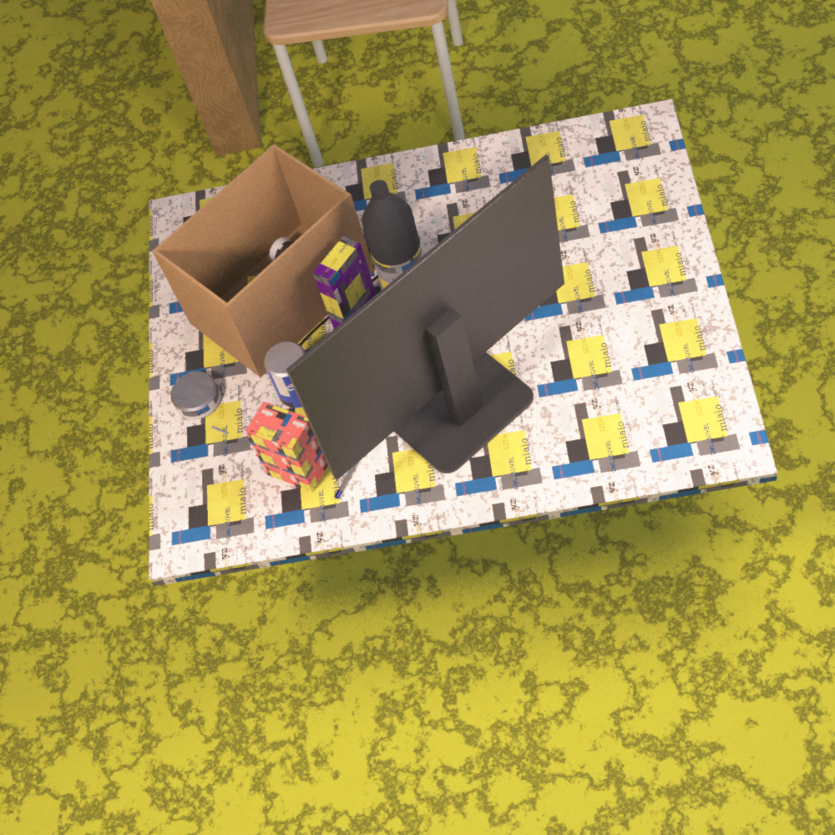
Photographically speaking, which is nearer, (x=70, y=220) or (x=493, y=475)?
(x=493, y=475)

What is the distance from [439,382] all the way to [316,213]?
490mm

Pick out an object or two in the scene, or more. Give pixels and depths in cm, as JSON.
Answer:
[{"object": "bottle", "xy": [390, 233], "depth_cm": 232.9}, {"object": "box", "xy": [344, 280], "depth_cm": 239.6}]

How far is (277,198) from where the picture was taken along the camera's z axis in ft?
8.485

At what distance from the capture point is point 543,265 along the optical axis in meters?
2.298

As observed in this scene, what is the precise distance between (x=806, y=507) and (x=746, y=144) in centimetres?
101.9

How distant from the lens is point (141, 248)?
11.807 feet

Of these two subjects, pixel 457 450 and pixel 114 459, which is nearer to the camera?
pixel 457 450

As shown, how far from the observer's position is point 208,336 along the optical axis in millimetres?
2570

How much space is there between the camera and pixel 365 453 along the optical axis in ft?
7.436

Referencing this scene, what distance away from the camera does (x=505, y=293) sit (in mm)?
2268

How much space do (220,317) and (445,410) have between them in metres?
0.423

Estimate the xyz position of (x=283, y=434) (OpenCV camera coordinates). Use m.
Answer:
(-0.218, 0.028, 2.262)

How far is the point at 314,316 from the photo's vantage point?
2532 mm

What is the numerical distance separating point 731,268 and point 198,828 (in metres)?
1.732

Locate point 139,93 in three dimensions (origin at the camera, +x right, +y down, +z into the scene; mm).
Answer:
(-781, -912, 3902)

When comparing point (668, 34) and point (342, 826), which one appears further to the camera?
point (668, 34)

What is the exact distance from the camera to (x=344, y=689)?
9.430 feet
